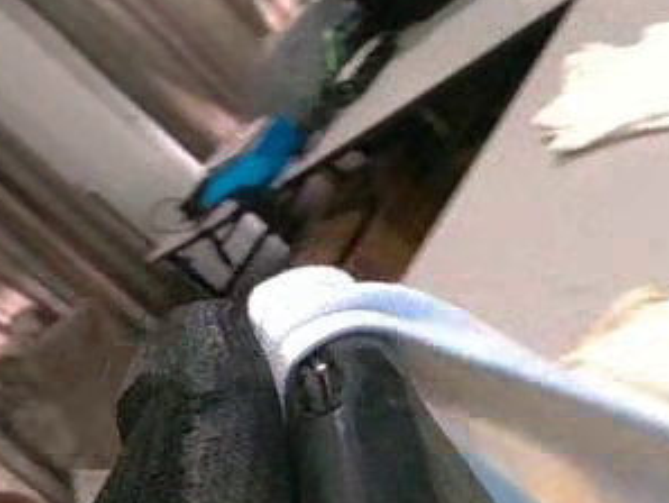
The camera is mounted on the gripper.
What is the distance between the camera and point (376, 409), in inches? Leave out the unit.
2.9

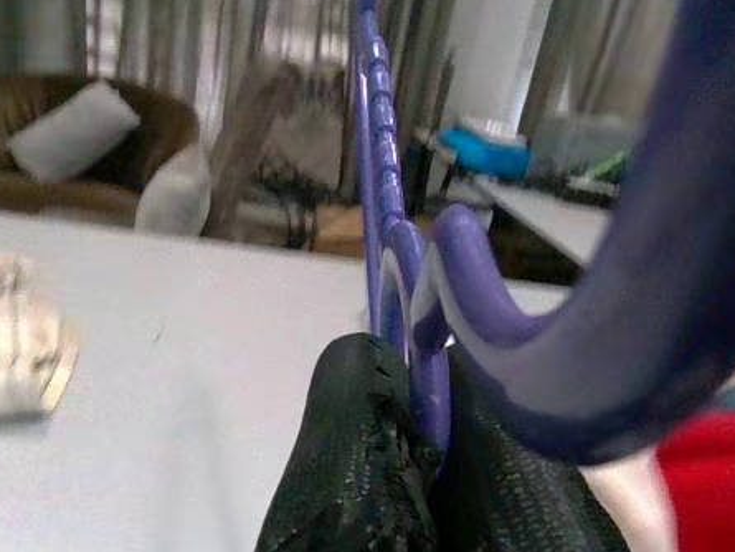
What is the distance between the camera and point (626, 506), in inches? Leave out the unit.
9.4

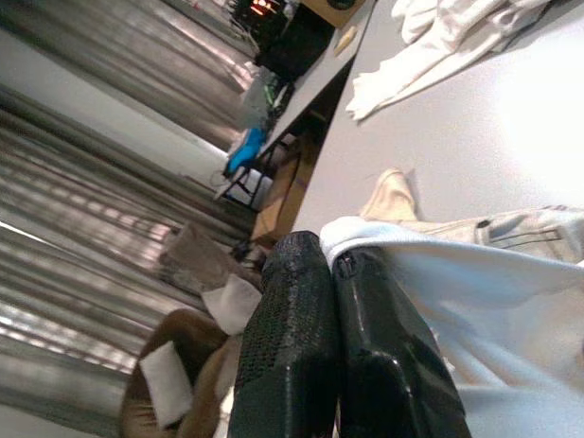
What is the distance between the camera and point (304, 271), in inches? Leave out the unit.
3.0

